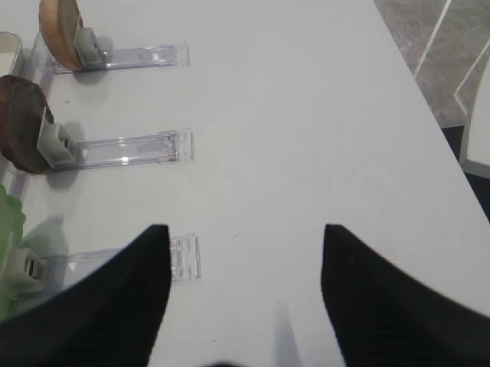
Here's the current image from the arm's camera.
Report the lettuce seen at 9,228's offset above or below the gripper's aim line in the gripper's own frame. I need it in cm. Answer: down 7.9
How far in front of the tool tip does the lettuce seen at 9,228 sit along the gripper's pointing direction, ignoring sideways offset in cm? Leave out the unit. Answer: 14.9
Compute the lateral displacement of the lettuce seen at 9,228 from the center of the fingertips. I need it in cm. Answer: left 18.1
